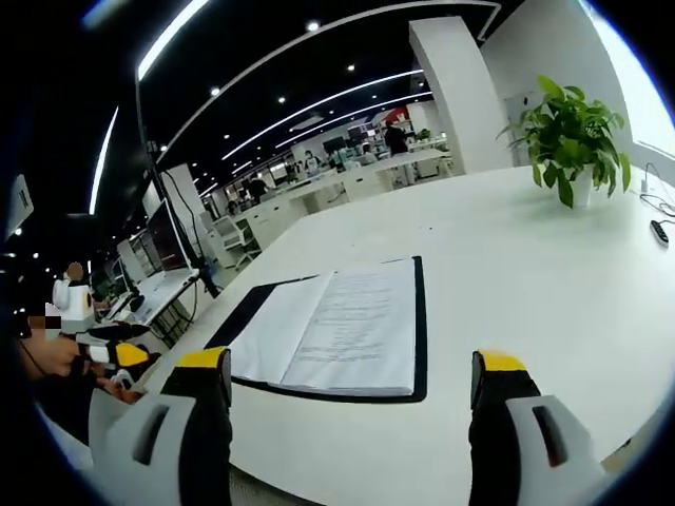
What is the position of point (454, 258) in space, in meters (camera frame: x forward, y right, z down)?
(0.408, 0.214, 0.000)

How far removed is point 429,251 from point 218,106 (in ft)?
14.034

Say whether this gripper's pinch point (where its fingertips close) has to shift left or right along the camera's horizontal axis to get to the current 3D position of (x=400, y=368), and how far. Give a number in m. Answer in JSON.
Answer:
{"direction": "right", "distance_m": 0.060}

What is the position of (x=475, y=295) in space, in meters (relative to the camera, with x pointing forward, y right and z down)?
(0.304, 0.201, 0.058)

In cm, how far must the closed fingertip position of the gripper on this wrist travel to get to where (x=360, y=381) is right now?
14.4

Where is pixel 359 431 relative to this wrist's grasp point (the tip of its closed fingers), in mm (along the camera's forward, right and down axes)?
(64, 10, 128)

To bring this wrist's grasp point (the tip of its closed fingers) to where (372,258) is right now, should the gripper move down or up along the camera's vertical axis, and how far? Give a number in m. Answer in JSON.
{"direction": "up", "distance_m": 0.061}

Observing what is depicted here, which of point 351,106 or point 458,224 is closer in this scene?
point 458,224

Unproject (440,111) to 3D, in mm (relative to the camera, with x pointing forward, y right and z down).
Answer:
(2303, 1253, -1968)

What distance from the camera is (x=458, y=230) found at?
1.638 feet

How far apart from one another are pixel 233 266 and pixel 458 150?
12.255 feet

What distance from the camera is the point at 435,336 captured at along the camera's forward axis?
0.892ft

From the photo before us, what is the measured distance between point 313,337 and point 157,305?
0.513 metres

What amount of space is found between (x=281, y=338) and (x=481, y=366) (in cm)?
33.9

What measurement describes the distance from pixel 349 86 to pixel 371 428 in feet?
18.361

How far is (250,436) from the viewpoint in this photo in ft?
0.676

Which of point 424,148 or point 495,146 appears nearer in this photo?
point 495,146

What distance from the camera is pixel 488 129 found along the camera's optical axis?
1.943 m

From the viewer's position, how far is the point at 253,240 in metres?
3.268

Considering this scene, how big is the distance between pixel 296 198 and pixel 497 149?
2.731 m

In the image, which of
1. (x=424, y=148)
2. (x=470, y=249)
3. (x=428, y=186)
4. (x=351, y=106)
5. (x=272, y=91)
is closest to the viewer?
(x=470, y=249)

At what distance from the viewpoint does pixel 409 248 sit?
51.4cm

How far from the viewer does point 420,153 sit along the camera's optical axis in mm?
2620

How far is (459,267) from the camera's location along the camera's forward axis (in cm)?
38.1

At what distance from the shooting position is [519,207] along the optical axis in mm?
482

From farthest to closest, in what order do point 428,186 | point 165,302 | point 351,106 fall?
1. point 351,106
2. point 428,186
3. point 165,302
